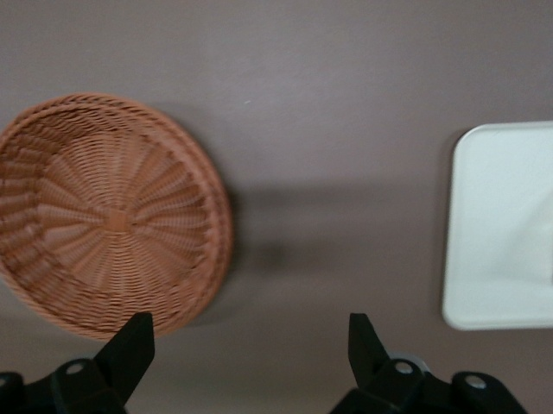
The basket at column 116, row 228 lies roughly 32.8 centimeters from the fingertips.
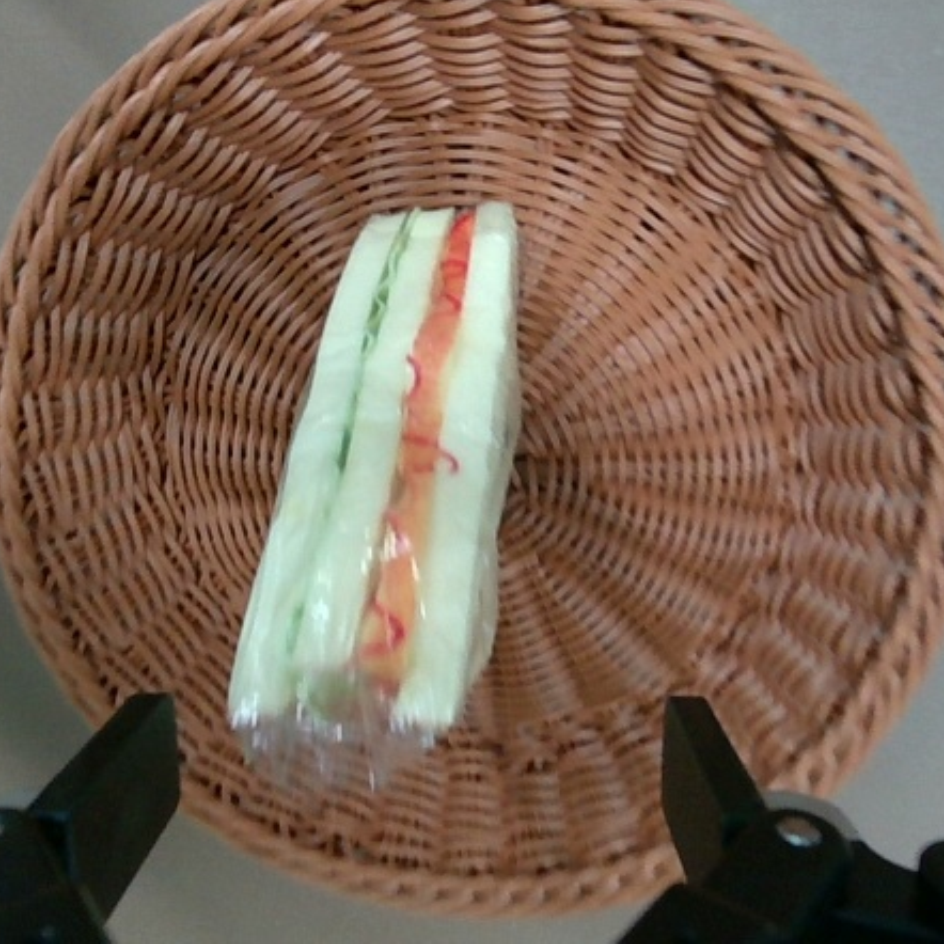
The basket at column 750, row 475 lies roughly 15.2 centimeters from the fingertips.
